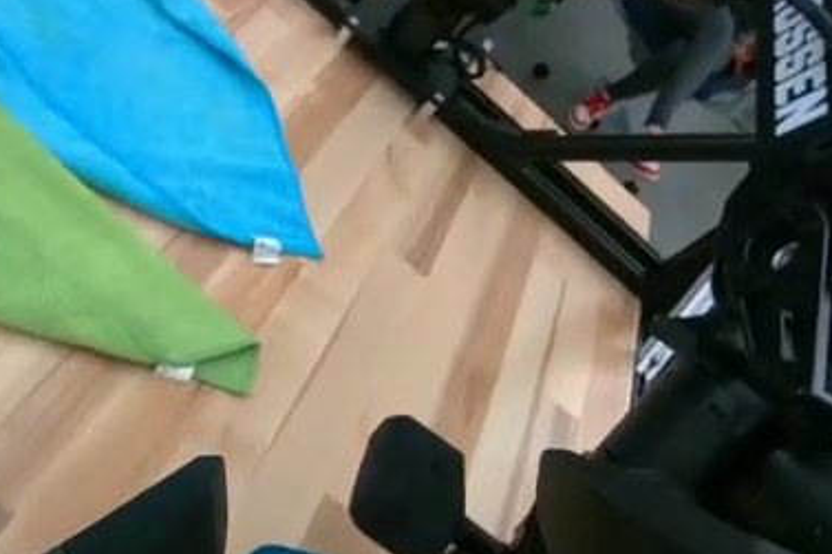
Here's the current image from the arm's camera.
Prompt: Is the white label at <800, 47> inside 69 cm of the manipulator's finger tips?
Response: yes

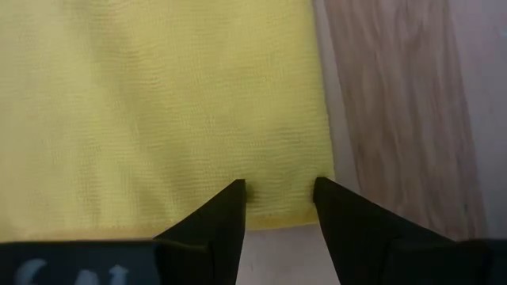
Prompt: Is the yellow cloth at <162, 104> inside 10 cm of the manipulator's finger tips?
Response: yes

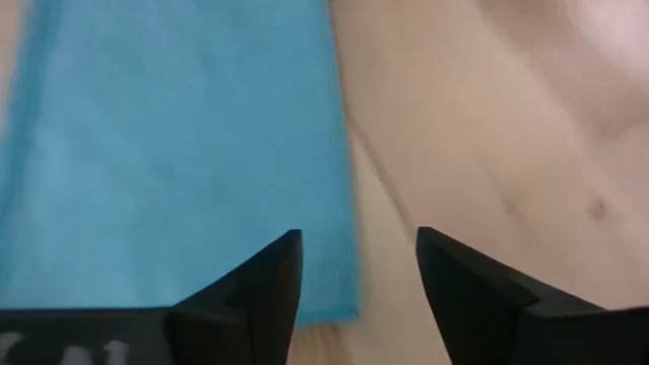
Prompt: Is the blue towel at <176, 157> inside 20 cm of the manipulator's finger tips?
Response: yes

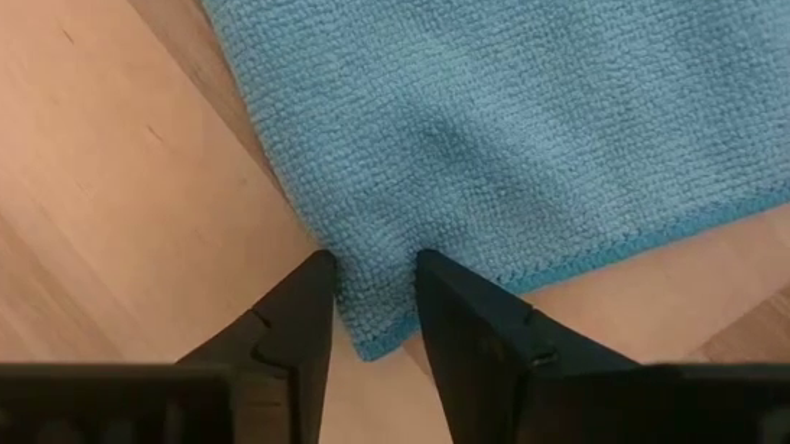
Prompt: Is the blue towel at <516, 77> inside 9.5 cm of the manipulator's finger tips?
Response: yes

